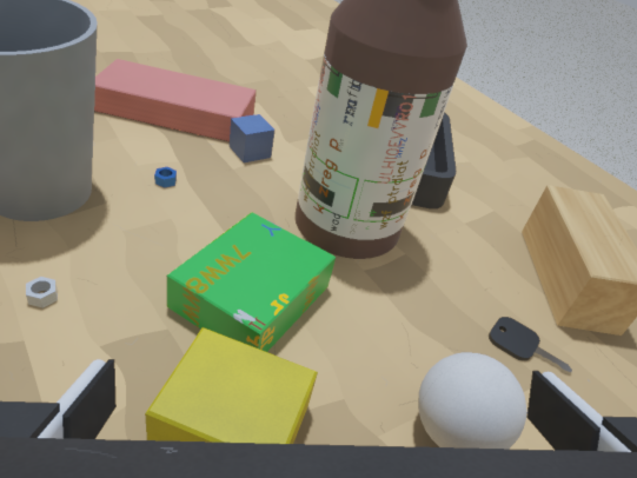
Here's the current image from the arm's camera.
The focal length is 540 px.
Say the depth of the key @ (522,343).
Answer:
I'd estimate 28.4 cm.
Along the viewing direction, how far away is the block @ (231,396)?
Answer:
The block @ (231,396) sits about 20.3 cm away.
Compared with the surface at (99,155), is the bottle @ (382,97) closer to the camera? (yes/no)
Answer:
Yes.
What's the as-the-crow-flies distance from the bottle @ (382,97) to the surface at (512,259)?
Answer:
Estimated: 15.1 cm.
